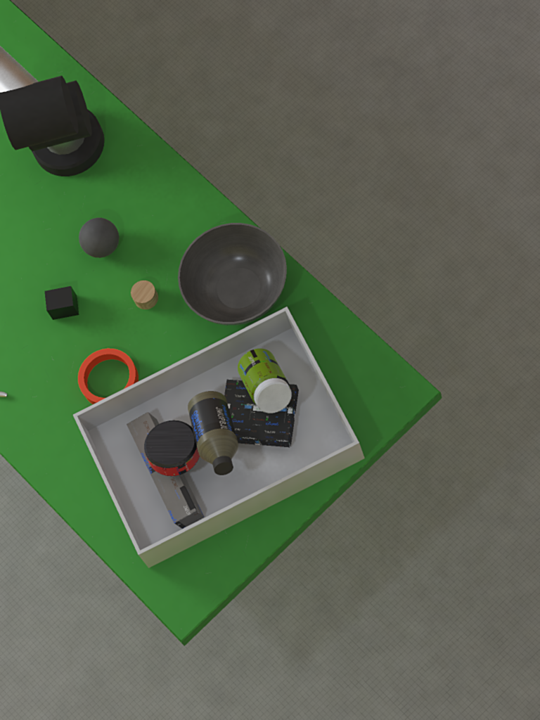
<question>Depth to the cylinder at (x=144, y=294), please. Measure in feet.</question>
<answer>11.1 ft</answer>
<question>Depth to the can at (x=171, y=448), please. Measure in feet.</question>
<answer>10.5 ft</answer>
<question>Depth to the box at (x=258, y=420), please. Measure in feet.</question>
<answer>10.7 ft</answer>
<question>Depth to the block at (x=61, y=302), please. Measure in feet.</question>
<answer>11.1 ft</answer>
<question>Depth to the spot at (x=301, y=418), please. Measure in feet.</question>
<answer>10.7 ft</answer>
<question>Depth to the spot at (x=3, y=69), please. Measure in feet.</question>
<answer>10.8 ft</answer>
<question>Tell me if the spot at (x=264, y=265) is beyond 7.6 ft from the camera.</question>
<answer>yes</answer>
